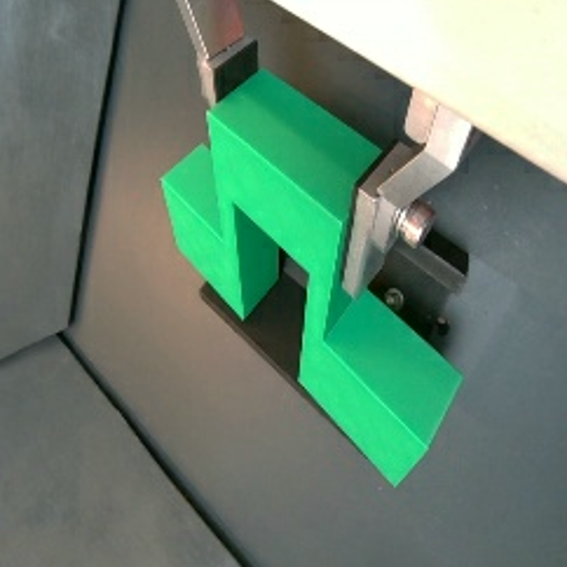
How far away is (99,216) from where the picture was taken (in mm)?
310

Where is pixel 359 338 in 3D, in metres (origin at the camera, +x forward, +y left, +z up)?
(0.156, -0.032, -0.018)

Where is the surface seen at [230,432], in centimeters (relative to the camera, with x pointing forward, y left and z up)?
(27.5, 4.0, -8.5)

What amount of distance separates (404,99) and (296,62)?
6.5 centimetres

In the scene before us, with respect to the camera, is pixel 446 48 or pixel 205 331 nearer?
pixel 446 48

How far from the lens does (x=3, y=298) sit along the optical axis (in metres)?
0.32

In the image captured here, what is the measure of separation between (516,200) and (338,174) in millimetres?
105

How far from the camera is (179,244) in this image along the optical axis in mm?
223

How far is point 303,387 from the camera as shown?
0.20 meters

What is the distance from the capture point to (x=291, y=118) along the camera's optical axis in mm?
134

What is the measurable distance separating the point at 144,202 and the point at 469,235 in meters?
0.23

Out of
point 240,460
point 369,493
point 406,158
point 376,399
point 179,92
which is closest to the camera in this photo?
point 406,158

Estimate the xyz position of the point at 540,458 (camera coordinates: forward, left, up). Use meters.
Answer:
(0.183, -0.128, -0.065)

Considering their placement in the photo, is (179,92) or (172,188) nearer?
(172,188)

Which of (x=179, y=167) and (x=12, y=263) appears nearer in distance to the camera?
(x=179, y=167)

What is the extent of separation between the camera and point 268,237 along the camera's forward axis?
19.3 centimetres

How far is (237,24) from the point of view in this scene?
13.8cm

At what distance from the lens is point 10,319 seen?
0.33 metres

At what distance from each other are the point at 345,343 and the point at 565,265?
106mm

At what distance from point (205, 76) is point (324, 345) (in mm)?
92

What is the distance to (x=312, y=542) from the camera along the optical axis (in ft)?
0.84

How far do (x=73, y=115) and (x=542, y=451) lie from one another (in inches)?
13.65

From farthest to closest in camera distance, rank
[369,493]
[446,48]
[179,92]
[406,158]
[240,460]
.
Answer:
[240,460] > [179,92] > [369,493] > [406,158] > [446,48]
